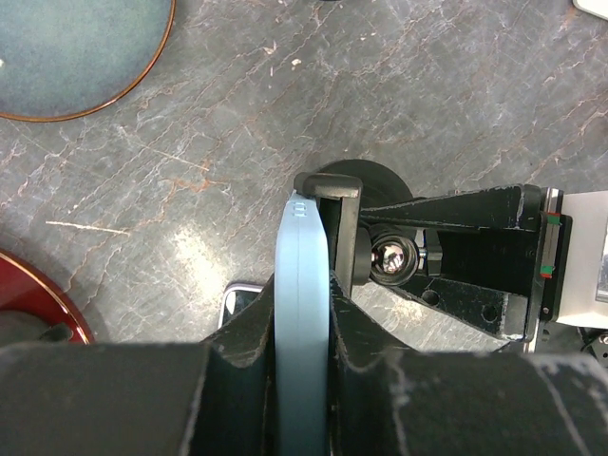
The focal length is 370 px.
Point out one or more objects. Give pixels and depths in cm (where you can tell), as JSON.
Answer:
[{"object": "blue plate", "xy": [76, 47], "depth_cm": 29.3}, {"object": "phone", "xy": [237, 301]}]

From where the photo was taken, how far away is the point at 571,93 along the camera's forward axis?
0.367 metres

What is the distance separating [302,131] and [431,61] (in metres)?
0.138

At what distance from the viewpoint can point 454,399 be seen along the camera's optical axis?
0.104 feet

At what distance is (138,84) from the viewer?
0.311m

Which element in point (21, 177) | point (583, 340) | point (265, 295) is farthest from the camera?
point (583, 340)

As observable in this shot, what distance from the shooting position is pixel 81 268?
32.4 centimetres

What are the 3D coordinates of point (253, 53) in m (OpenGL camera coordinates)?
(-0.049, 0.152, -0.320)

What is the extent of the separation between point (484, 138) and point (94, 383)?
15.44 inches

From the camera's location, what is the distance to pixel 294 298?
8.8 cm

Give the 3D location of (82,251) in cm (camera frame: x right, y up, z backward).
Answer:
(-19.8, -1.9, -32.3)

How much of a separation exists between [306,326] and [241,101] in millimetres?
279

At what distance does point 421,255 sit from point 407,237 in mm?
14

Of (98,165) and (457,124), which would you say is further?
(457,124)

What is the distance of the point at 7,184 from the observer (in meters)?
0.307

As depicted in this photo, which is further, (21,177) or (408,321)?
(408,321)

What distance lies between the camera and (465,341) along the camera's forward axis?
38.7 cm

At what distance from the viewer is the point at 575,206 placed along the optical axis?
0.553 feet
